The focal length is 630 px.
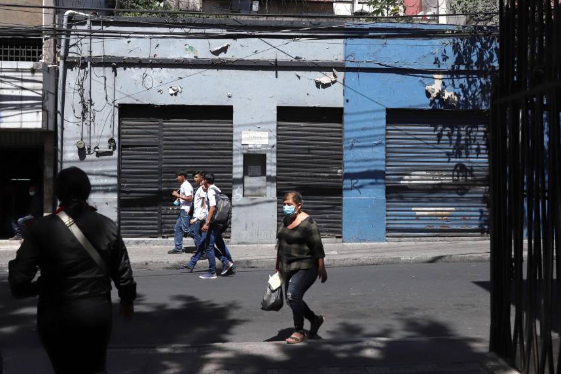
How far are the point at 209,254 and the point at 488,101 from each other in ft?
27.0

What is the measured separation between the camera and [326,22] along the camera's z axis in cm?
1507

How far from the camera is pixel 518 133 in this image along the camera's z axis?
4.28 m

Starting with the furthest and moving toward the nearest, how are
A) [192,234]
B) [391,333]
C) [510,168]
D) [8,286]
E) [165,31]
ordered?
[165,31], [192,234], [8,286], [391,333], [510,168]

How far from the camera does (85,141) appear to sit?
14604 millimetres

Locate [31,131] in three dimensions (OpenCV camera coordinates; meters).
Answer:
(-5.81, -1.28, 14.76)

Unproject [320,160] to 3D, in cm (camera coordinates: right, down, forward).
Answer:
(95, -64, 1501)

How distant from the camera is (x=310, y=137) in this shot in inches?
590

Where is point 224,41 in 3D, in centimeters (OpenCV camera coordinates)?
(-130, -339, 1475)

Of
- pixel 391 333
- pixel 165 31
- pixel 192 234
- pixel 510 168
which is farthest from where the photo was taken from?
pixel 165 31

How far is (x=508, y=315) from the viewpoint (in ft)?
14.7

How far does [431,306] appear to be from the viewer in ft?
26.8

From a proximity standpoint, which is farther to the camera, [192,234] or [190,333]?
[192,234]

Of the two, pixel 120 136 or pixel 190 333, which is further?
pixel 120 136

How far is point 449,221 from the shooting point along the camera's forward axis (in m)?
15.2

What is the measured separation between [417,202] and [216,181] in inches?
190

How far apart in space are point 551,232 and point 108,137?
484 inches

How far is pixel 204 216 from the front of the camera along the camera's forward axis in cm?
1163

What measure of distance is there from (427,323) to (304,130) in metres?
8.31

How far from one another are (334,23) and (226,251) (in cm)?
698

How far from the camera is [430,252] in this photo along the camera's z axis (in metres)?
12.8

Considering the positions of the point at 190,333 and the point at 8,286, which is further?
the point at 8,286

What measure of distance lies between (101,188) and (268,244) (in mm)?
4071
